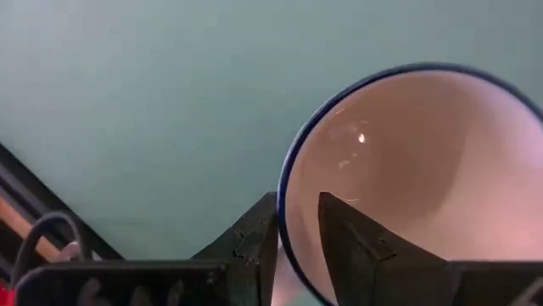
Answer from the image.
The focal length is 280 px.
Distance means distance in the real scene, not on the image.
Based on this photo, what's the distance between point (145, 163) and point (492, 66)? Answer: As the crow flies, point (145, 163) to point (492, 66) is 9.3 inches.
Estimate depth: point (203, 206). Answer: Point (203, 206) lies at roughly 7.7 inches from the camera.
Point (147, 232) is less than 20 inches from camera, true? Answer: yes
